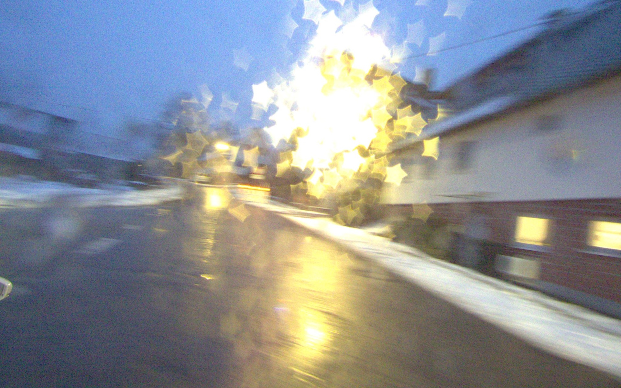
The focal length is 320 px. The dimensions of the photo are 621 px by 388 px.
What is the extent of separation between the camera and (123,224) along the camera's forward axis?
8926mm

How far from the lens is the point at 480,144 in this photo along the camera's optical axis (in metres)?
10.6

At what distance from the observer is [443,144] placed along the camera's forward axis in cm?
1256

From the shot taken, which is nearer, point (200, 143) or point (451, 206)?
point (451, 206)

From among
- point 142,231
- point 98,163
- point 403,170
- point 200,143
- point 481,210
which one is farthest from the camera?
point 200,143

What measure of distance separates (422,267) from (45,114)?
195 ft

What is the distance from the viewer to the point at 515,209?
29.0 ft

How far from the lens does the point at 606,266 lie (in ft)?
21.4

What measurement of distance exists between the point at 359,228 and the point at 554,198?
8164 millimetres

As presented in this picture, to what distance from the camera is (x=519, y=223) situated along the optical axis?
8.68m

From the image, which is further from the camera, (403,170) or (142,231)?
(403,170)

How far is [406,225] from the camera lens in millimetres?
11615

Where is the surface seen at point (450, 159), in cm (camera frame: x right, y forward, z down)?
(520, 1197, -156)

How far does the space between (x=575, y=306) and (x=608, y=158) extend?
304 cm

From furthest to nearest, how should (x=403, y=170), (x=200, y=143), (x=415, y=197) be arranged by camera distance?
(x=200, y=143)
(x=403, y=170)
(x=415, y=197)

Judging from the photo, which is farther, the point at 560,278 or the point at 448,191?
the point at 448,191

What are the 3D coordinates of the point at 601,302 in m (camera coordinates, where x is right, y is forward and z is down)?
(5.92, 6.52, 1.95)

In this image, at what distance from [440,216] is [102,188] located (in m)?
24.5

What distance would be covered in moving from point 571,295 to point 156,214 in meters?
12.5

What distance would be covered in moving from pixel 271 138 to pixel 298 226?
14.1 metres

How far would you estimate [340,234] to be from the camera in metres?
12.8

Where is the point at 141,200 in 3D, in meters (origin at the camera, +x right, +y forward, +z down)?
(-7.68, 14.39, -0.07)

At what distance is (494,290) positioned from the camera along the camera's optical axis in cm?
626
